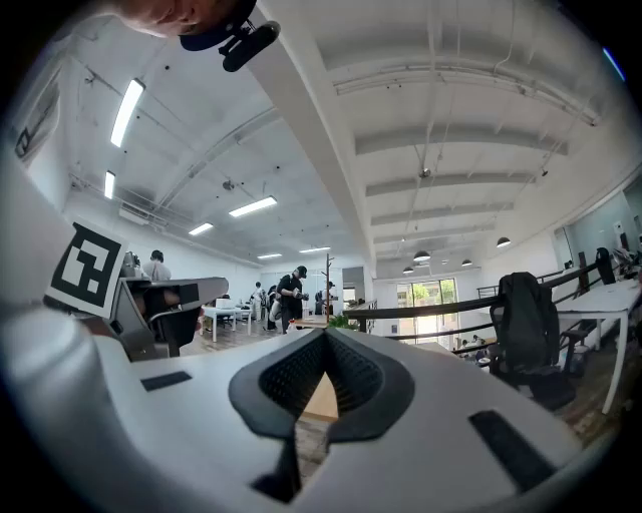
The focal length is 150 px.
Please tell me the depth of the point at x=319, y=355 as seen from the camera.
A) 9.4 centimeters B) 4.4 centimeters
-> A
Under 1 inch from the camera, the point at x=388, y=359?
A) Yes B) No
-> B
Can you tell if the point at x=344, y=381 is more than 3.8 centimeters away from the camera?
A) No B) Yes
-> B
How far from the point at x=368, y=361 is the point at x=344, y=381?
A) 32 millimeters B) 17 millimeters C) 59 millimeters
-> A
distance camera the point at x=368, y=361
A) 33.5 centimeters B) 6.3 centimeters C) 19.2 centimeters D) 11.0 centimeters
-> B
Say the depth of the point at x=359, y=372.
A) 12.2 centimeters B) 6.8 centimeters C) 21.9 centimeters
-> B
